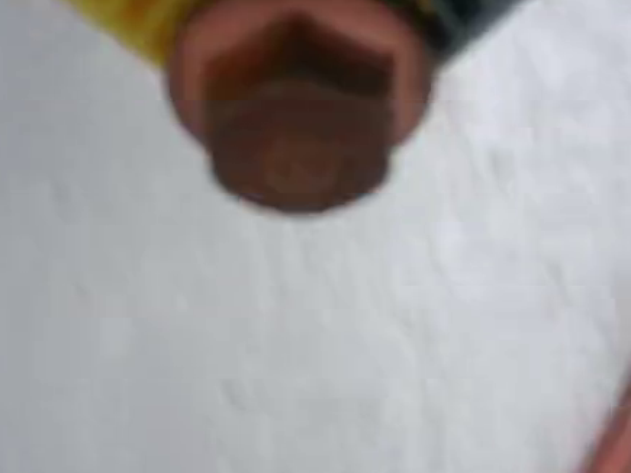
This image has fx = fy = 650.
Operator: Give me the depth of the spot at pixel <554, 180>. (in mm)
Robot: I'd say 228mm.
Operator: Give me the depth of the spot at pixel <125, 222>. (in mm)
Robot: I'd say 250mm.
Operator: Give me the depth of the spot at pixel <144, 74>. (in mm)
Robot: I'd say 240mm.
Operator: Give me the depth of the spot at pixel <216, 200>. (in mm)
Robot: I'd say 245mm.
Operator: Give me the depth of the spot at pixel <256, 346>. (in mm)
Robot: I'd say 250mm.
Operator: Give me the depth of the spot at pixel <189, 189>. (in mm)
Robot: I'd say 245mm.
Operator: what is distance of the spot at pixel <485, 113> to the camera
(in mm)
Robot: Maybe 228mm.
